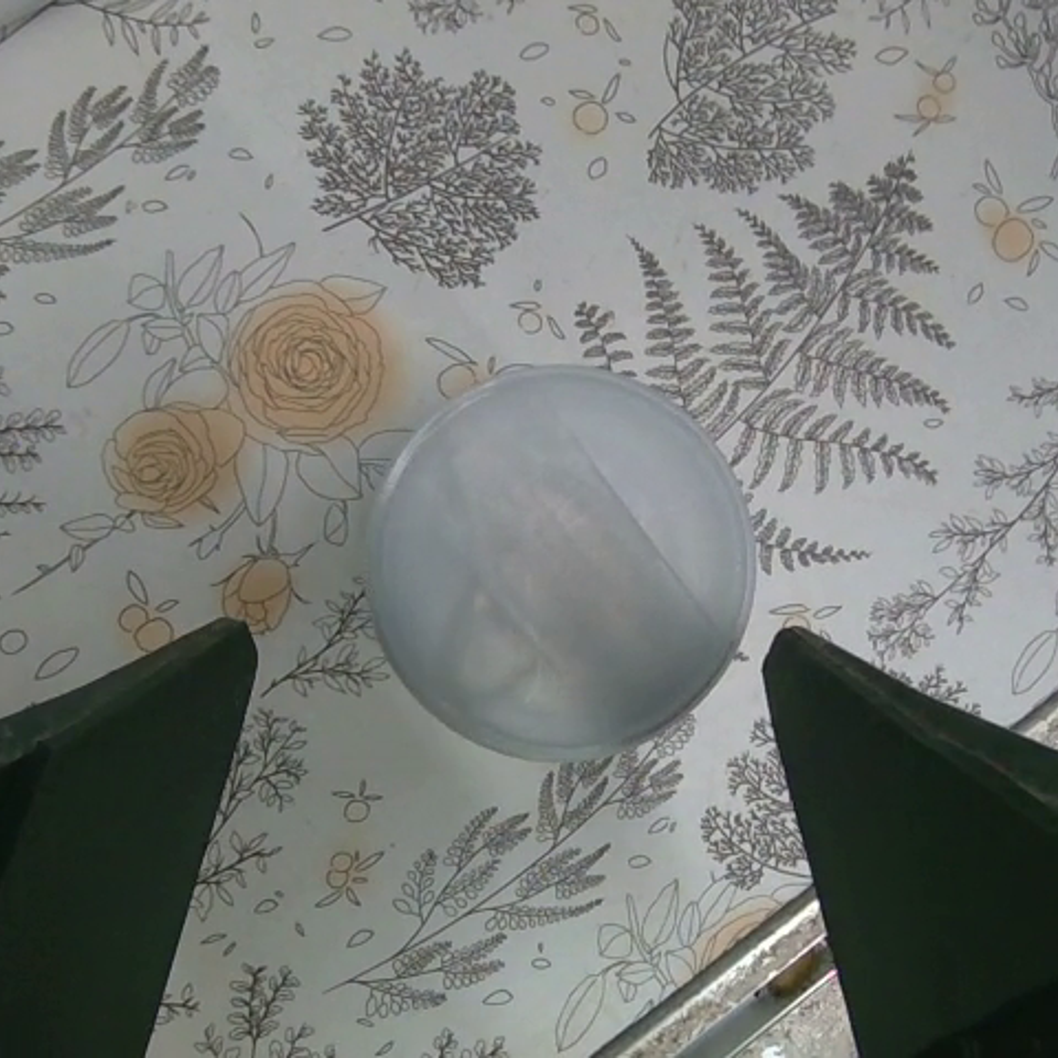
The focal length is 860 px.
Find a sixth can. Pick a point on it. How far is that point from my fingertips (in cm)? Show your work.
Where the fingertips would meet: at (499, 648), depth ≈ 14.9 cm
Sixth can: at (556, 558), depth ≈ 14.6 cm
Forward = object depth - fingertip depth = 14.6 - 14.9 = -0.3 cm
Right of the fingertips ≈ 1.0 cm
Down from the fingertips ≈ -1.6 cm
Distance = sqrt(forward^2 + right^2 + down^2) = sqrt((-0.3)^2 + 1.0^2 + (-1.6)^2) = 1.9 cm
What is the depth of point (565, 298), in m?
0.22
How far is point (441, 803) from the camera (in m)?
0.21
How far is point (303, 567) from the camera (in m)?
0.21
